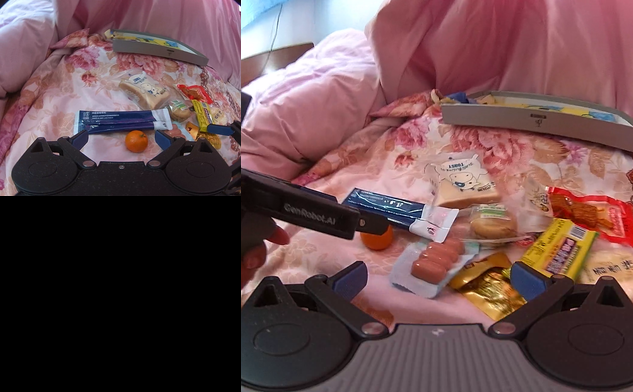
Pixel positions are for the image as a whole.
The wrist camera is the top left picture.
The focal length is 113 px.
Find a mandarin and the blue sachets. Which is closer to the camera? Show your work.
Mandarin: pixel (136, 141), depth ≈ 15.5 cm
Blue sachets: pixel (120, 120), depth ≈ 18.1 cm
Compare the depths: 15.5 < 18.1
Answer: mandarin
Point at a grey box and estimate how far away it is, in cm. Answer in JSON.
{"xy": [158, 45], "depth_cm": 26.2}
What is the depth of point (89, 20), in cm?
32.4
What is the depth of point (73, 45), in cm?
27.1
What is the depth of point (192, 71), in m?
0.316
